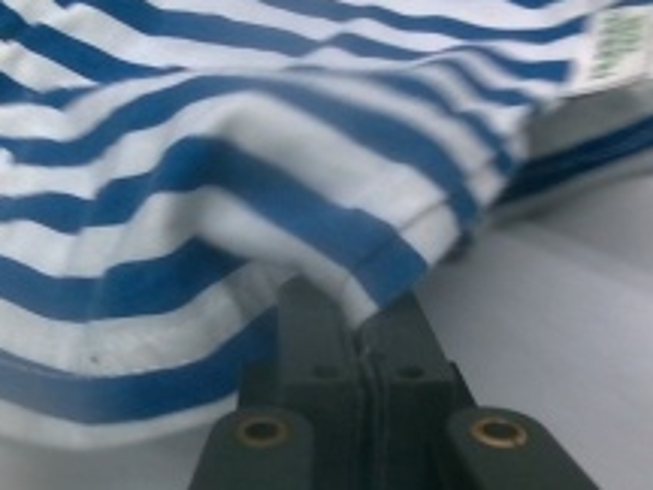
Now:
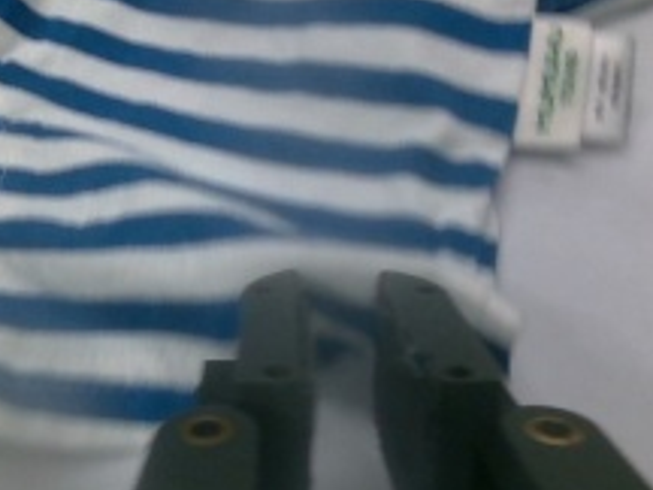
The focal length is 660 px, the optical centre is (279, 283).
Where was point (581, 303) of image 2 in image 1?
out of view
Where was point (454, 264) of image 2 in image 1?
hidden
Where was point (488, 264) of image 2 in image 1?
hidden
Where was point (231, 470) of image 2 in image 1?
on the gripper
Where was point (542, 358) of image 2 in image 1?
out of view
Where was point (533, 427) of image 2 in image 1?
on the gripper
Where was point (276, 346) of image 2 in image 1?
on the gripper
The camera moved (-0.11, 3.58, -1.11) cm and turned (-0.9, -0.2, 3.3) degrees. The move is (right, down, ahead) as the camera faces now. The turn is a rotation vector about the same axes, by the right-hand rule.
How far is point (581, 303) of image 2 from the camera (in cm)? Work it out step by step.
Match in image 1: out of view, so can't triangulate
Estimated depth ≈ 13.6 cm
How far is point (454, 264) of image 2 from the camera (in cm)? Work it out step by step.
Match in image 1: hidden, so can't triangulate
Estimated depth ≈ 13.2 cm
